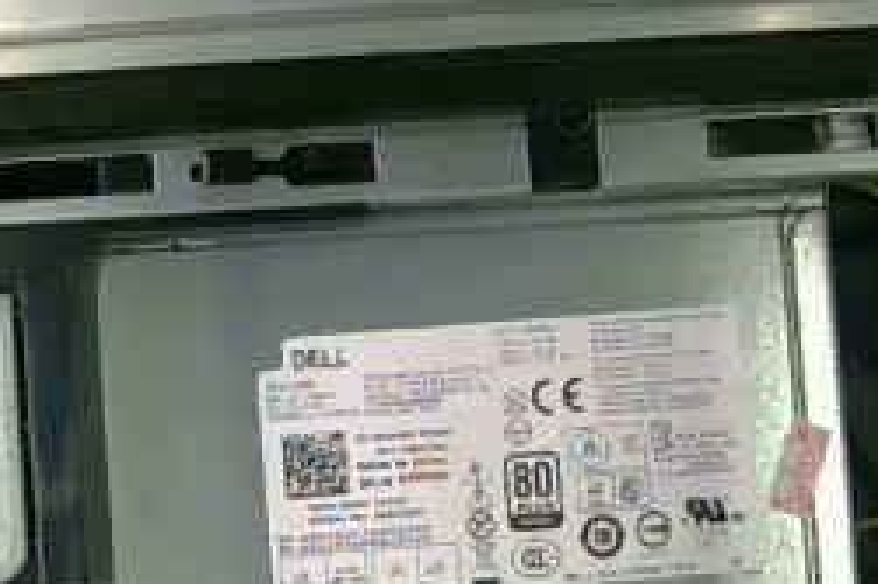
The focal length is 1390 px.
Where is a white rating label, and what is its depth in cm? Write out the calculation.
Position in the image: (459, 459)
Edge pixels: (267, 476), (745, 436)
Size in pixels = √((745 - 267)² + (476 - 436)²) = 480 px
Actual size ≈ 7.6 cm
Distance from the camera = focal length × actual size / size in pixels = 1390 × 7.6 / 480 = 22.0 cm
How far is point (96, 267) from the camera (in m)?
0.219
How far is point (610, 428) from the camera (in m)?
0.221
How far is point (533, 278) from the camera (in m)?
0.221
